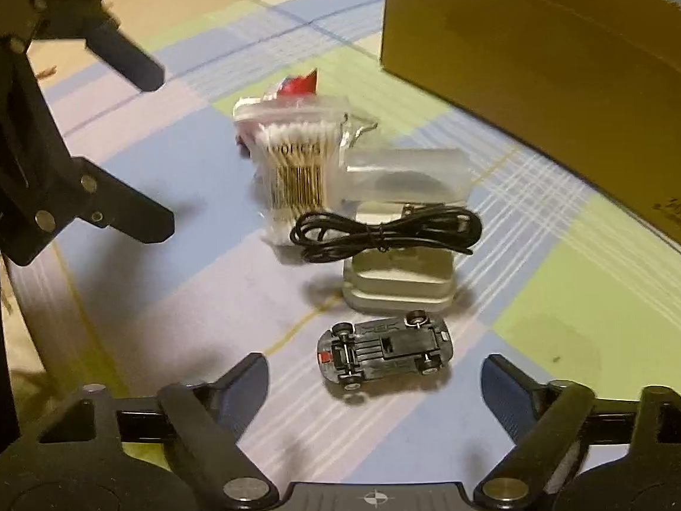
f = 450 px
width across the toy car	0.03 meters
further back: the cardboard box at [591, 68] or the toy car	The cardboard box
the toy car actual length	0.07 meters
